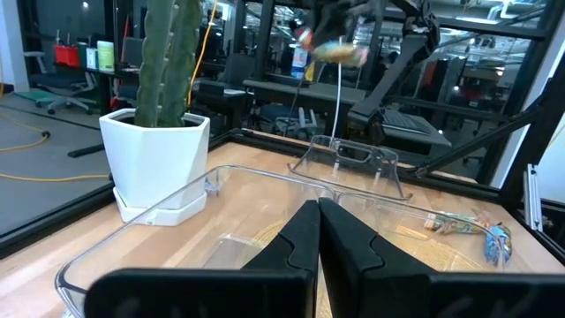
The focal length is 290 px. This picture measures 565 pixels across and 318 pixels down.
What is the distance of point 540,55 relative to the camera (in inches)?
113.29

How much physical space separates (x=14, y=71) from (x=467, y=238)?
582.0cm

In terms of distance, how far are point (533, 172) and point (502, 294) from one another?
801mm

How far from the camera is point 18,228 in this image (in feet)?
1.069

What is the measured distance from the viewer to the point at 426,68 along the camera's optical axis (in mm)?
3444

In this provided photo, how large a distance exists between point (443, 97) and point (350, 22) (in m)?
3.544

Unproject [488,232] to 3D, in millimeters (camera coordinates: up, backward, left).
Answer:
(-126, -502, -362)

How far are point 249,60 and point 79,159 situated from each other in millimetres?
2032

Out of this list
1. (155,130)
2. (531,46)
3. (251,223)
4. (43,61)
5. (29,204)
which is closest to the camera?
(155,130)

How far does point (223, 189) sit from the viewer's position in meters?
0.541

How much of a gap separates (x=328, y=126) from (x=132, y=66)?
2044 mm

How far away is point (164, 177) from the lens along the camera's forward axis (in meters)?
0.383

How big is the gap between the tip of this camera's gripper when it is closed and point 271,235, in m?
0.326

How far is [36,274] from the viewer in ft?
0.951

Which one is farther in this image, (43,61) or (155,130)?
(43,61)

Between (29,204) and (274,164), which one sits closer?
(274,164)

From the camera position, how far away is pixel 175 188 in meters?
0.395

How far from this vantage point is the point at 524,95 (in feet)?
9.775

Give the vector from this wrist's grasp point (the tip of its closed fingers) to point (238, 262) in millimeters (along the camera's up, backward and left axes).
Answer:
(-106, -244, 68)

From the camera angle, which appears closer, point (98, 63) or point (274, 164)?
point (274, 164)

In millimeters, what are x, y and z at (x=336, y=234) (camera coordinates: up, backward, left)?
(-19, -75, -14)

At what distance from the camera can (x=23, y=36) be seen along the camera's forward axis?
4160 mm

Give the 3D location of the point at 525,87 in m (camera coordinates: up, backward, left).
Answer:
(0.795, -2.996, -2.553)

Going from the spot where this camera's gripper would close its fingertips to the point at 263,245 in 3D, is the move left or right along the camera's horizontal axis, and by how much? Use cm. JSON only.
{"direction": "left", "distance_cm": 4.0}

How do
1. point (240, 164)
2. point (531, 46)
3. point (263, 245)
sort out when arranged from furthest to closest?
point (531, 46) → point (240, 164) → point (263, 245)

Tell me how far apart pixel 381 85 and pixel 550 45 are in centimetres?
321.4

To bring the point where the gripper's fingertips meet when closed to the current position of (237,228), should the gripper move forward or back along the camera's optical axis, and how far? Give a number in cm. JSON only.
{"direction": "forward", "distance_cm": 31.6}
